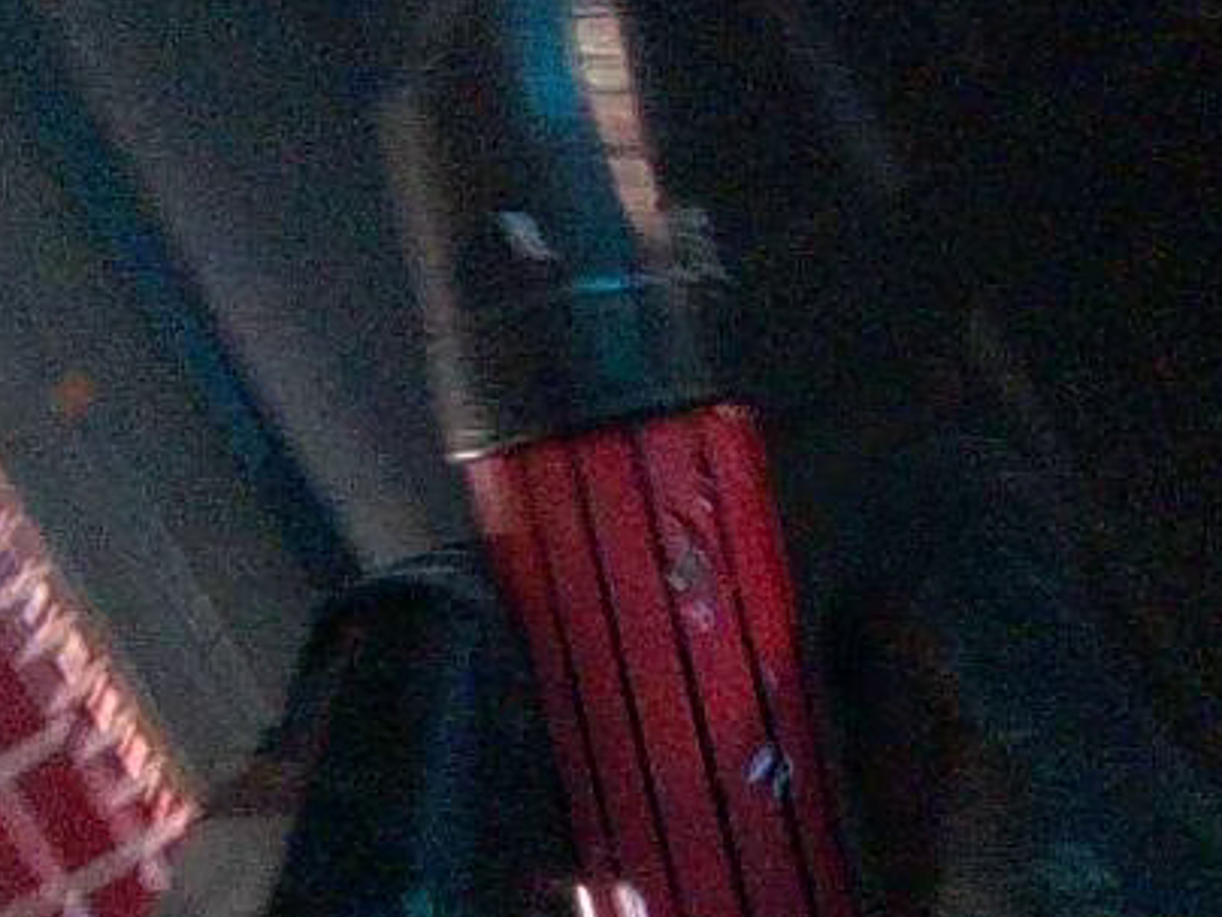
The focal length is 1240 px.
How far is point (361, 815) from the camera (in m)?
0.065
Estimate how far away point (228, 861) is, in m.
0.067
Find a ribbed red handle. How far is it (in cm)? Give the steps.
Pixel: (636, 534)
Edge pixels: (581, 867), (829, 812)
Span in the image = √((829 − 581)² + (867 − 812)²) = 254 px
True span ≈ 1.8 cm
Distance from the camera = focal length × true span / span in the image = 1240 × 1.8 / 254 = 8.8 cm
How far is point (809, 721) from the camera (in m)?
0.081
